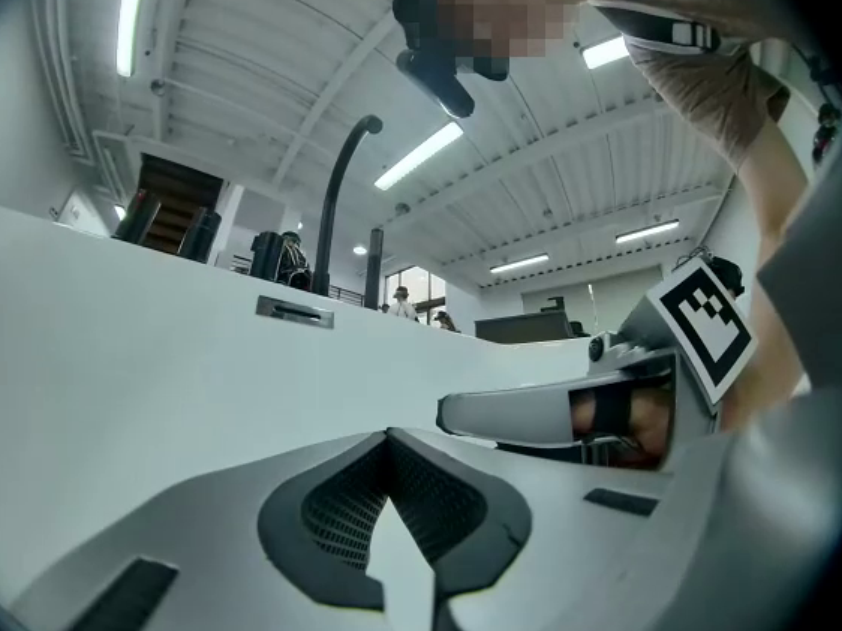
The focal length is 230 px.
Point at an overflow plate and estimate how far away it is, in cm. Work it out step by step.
Location: (292, 314)
Edges: (257, 304), (334, 320)
Span in pixels = sqrt((334 - 257)^2 + (320 - 304)^2) = 79 px
Actual span ≈ 10.9 cm
Depth = focal length * actual span / span in pixels = 230 * 10.9 / 79 = 31.7 cm
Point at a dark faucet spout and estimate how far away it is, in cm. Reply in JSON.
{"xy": [333, 194], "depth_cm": 40.0}
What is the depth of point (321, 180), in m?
2.803
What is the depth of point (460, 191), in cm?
264.5
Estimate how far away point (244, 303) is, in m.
0.253
